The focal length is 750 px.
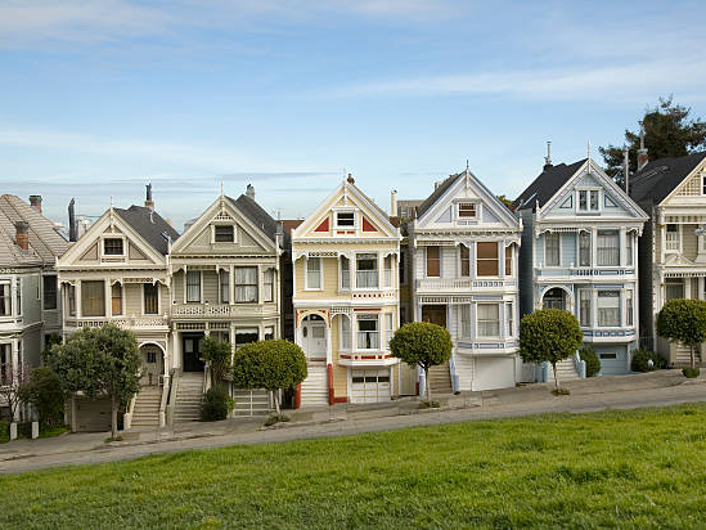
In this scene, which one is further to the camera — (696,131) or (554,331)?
(696,131)

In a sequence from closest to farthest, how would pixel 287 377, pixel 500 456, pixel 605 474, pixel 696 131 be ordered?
pixel 605 474 → pixel 500 456 → pixel 287 377 → pixel 696 131

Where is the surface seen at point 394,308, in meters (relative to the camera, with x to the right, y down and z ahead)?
(2.15, 2.25, 39.45)

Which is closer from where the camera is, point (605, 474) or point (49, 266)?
point (605, 474)

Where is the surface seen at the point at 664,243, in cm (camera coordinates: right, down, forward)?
(1671, -114, 4060)

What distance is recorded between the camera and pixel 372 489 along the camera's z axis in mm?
17752

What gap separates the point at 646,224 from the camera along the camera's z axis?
136ft

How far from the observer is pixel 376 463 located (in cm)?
2052

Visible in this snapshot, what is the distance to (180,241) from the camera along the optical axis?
38.7 metres

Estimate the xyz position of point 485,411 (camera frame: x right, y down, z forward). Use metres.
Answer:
(5.80, 6.39, 33.09)

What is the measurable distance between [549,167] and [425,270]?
13325mm

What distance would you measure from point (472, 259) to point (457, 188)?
376cm

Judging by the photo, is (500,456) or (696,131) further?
(696,131)

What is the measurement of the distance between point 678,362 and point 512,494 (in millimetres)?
27343

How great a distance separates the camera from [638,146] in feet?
190

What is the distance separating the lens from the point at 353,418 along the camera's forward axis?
34.0m

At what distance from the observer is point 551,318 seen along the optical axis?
35259 mm

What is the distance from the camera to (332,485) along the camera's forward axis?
18.6 metres

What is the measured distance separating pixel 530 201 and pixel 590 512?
29873 mm

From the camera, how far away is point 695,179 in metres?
40.2

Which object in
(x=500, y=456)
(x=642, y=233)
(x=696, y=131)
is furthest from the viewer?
(x=696, y=131)

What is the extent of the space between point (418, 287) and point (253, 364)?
10453 millimetres

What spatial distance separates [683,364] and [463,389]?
1170 cm
